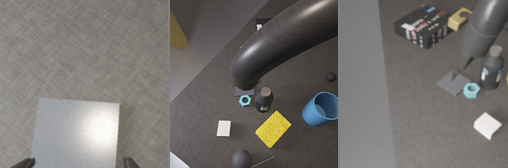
**Question:** what is distance between the surface at column 105, row 70 and the tile located at column 74, row 144
**Answer:** 7.5 centimeters

**Question:** The surface at column 105, row 70 — depth?
**Answer:** 19.0 centimeters

**Question:** What distance separates the surface at column 104, row 147 from the surface at column 107, row 68?
**Answer:** 7.5 centimeters

**Question:** Depth estimate for the tile located at column 74, row 144, please.
**Answer:** 17.2 centimeters

**Question:** How far off is the surface at column 119, row 126 from whoever took this picture?
**Answer:** 17.6 centimeters

**Question:** Work out how far the surface at column 104, row 147 is from the camera's viewpoint.
**Answer:** 16.8 centimeters

**Question:** How far does the camera sit from the surface at column 11, row 140?
**Answer:** 18.7 centimeters

**Question:** Distance of the surface at column 36, row 103 from the lens?
**Answer:** 19.2 centimeters

